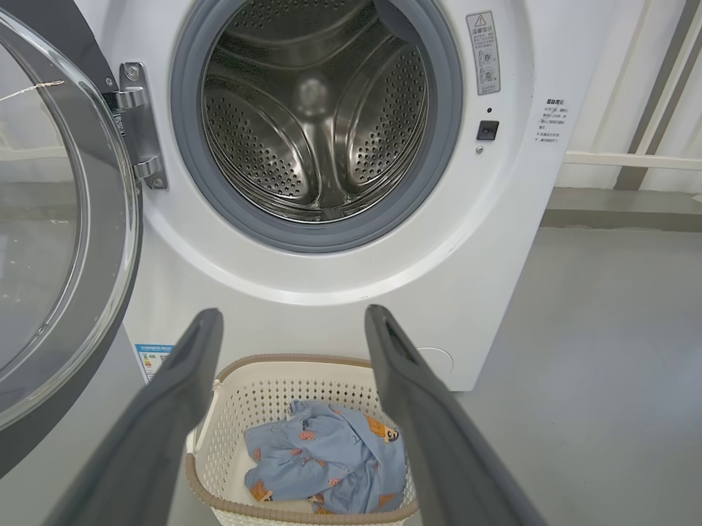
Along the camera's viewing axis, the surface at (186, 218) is 17.2 inches out.
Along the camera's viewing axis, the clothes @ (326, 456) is 17.2 inches out.
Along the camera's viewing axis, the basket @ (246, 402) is 21.1 inches out.
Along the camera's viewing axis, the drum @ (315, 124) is 16.9 inches out.
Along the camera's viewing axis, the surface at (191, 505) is 18.3 inches out.
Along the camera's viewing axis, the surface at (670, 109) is 52.6 inches out.
